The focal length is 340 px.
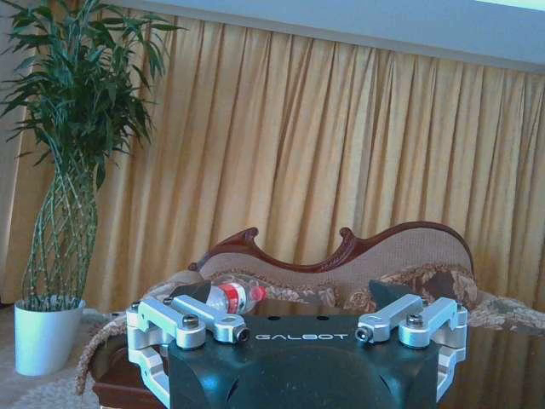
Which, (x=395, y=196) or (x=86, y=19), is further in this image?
(x=395, y=196)

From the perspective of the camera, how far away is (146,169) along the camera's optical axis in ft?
8.179

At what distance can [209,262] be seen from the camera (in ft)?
6.387

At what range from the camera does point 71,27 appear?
1.712 metres

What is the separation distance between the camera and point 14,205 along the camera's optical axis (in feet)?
7.928

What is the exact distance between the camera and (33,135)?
2.396m

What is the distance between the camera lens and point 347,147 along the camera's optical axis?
2.535 meters

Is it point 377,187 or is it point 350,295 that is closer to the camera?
point 350,295

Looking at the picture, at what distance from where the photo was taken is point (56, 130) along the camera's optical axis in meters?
1.744

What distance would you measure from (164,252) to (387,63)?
7.336 feet

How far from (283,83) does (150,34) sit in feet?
3.433

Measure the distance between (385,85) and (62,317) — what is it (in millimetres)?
2628

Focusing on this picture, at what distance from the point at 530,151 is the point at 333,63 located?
1.700 m

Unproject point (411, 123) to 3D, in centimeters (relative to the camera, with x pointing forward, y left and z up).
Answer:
(258.7, -106.7, 65.5)

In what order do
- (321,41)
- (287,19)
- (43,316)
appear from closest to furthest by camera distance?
(43,316) → (287,19) → (321,41)

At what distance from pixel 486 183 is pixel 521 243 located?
556 millimetres

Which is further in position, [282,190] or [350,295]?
[282,190]

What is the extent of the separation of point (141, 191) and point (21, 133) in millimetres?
945

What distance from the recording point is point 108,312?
2492mm

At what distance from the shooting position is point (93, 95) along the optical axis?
1755mm

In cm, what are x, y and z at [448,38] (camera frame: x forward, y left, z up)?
(217.7, -114.1, 111.0)

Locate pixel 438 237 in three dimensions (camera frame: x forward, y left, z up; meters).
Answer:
(2.000, -0.983, -0.171)

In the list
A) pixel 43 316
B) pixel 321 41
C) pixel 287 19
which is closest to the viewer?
pixel 43 316
